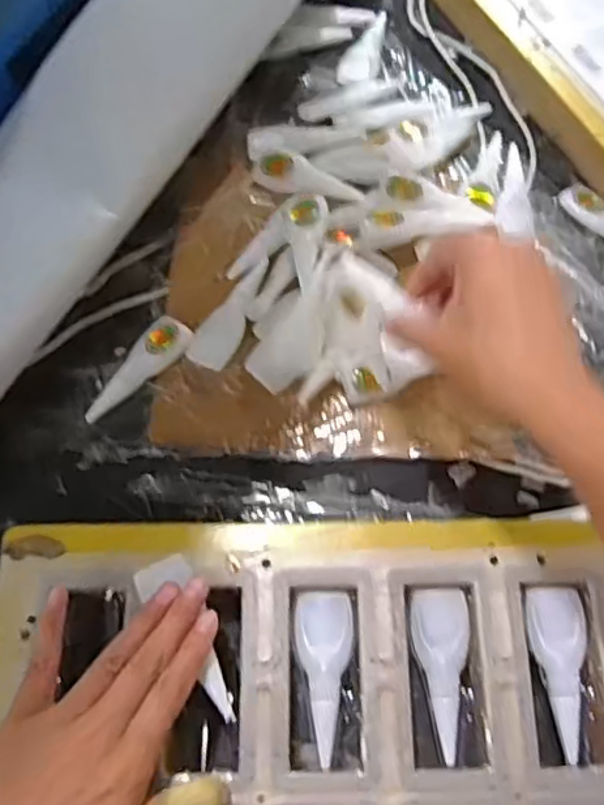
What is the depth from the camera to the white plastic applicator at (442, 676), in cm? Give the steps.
Opposite edges: (437, 587), (449, 767)
Real span across the line of sight ≈ 9.4 cm
Span in the image = √((449 - 437)² + (767 - 587)²) = 180 px
Focal length ≈ 760 px
Distance = focal length · real span / span in the image = 760 · 9.4 / 180 = 39.7 cm
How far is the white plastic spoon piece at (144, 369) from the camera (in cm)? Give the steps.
Opposite edges: (183, 324), (85, 421)
Real span across the line of sight ≈ 8.9 cm
Span in the image = √((183 - 85)² + (421 - 324)²) = 138 px
Distance = focal length · real span / span in the image = 760 · 8.9 / 138 = 49.0 cm
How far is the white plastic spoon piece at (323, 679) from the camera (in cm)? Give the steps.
Opposite edges: (324, 589), (324, 770)
Real span across the line of sight ≈ 9.5 cm
Span in the image = 770 - 589 = 181 px
Distance = focal length · real span / span in the image = 760 · 9.5 / 181 = 39.9 cm
